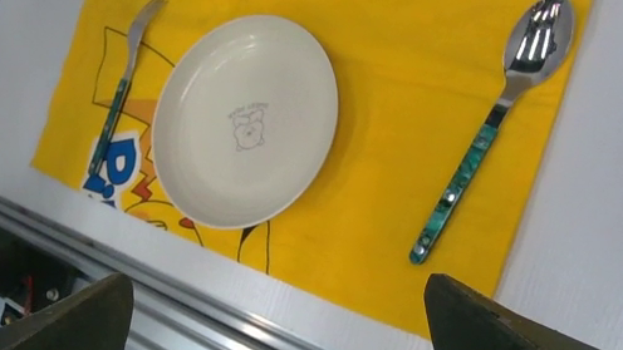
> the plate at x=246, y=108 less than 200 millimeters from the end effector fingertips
Nope
